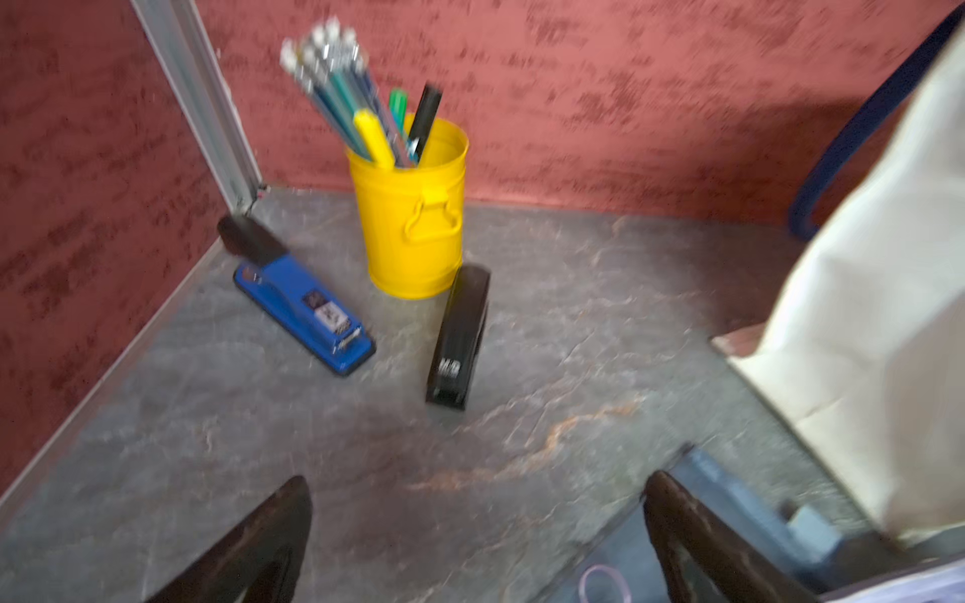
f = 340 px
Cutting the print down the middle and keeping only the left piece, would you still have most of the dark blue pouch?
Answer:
No.
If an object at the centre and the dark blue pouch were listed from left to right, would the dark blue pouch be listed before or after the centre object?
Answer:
After.
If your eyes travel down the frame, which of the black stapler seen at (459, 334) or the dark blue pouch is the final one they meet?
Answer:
The dark blue pouch.
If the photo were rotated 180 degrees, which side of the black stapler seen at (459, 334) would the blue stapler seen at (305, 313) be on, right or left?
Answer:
Right.
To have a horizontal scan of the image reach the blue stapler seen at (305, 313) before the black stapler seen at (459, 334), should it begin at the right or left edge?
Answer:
Left.
